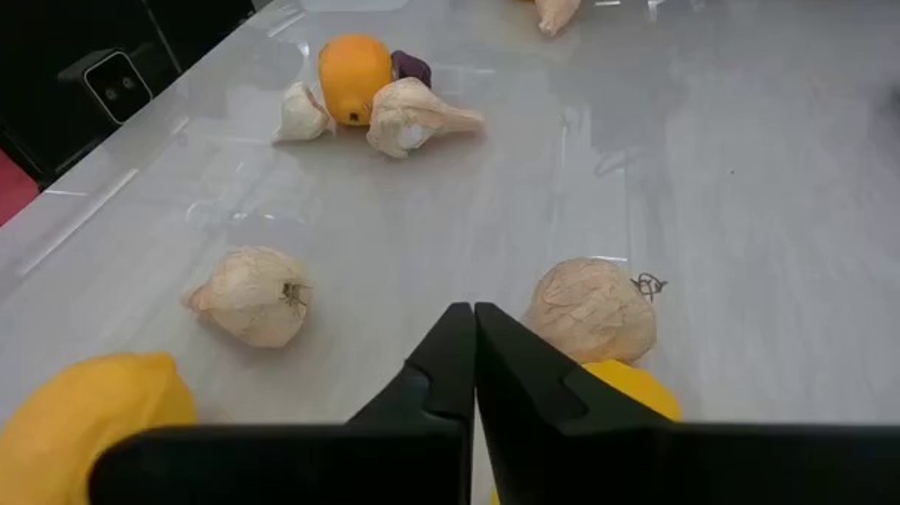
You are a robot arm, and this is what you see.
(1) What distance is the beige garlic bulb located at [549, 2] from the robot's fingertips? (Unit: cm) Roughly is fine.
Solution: Something like 34 cm.
